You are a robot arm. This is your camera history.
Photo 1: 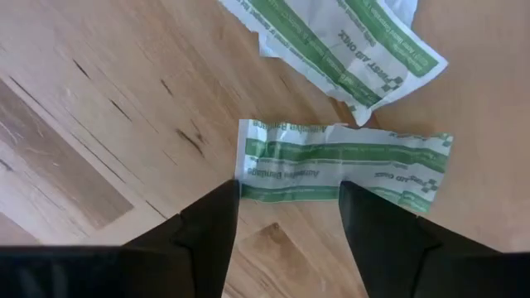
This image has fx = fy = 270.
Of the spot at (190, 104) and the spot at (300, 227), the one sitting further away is the spot at (300, 227).
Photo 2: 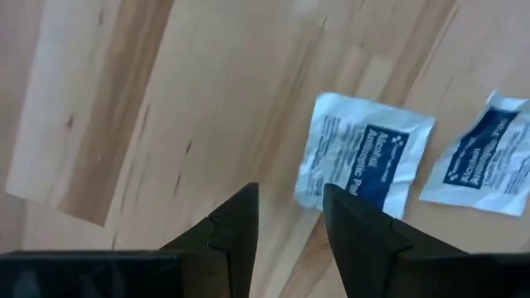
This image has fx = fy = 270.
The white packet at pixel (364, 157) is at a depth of 11.7 cm.
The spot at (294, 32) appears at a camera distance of 10.6 cm.
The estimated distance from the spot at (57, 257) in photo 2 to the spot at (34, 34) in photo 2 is 11.2 cm.
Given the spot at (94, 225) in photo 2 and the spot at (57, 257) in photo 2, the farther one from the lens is the spot at (94, 225) in photo 2.
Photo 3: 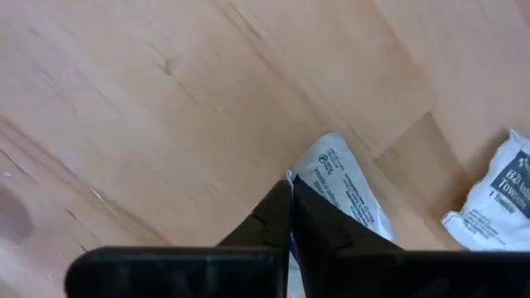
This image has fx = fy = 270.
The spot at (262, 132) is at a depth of 9.5 cm.
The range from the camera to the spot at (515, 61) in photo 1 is 9.8 cm.
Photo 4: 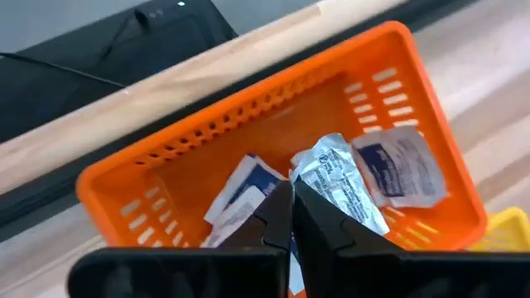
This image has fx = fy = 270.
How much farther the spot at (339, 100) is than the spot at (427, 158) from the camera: 3.2 cm.
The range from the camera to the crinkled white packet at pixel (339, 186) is 15.1 cm.
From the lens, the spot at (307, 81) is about 13.5 cm away.
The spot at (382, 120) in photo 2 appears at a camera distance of 11.4 cm.
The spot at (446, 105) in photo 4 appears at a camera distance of 19.4 cm.
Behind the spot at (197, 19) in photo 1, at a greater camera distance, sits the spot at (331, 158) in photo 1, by 2.3 cm.
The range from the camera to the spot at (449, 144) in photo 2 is 11.7 cm.
